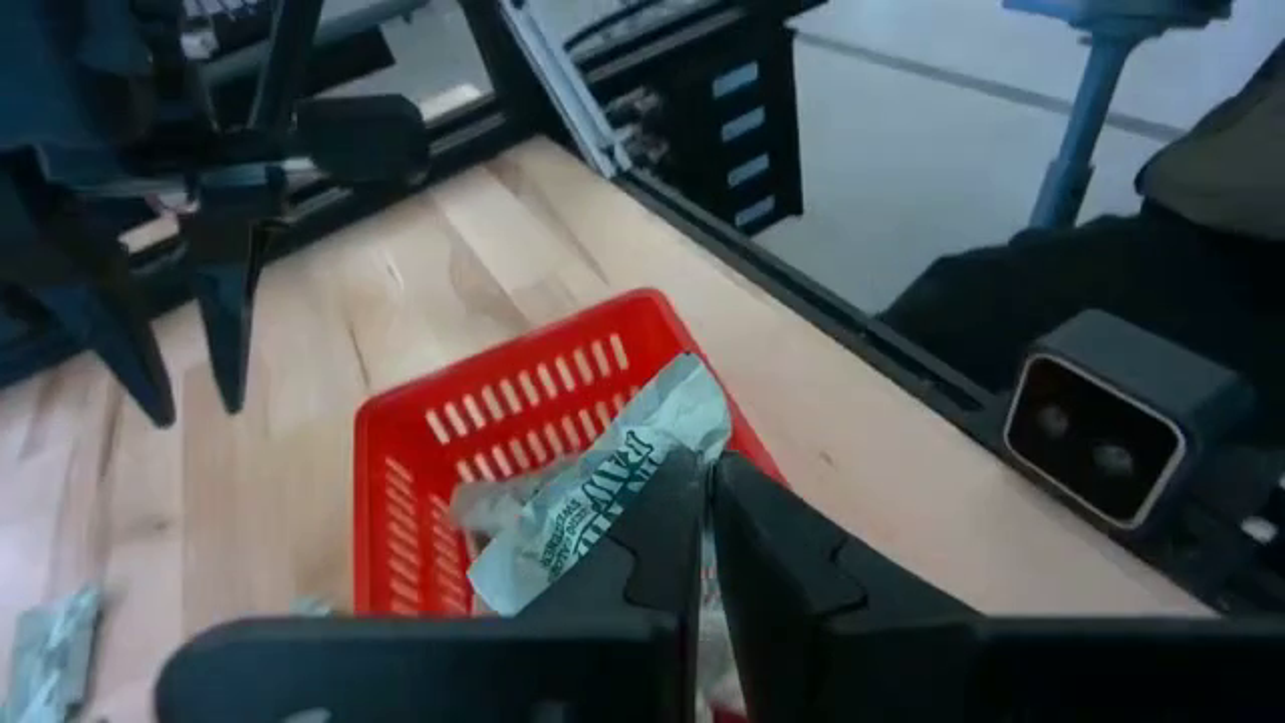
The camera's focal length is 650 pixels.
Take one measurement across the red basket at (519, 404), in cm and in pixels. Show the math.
True size ≈ 11.3 cm
Edge pixels: (353, 579), (594, 307)
Apparent size = sqrt((594 - 353)^2 + (579 - 307)^2) = 363 px
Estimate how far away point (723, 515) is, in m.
0.091
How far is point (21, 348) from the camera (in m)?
0.396
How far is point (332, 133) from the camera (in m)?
0.207
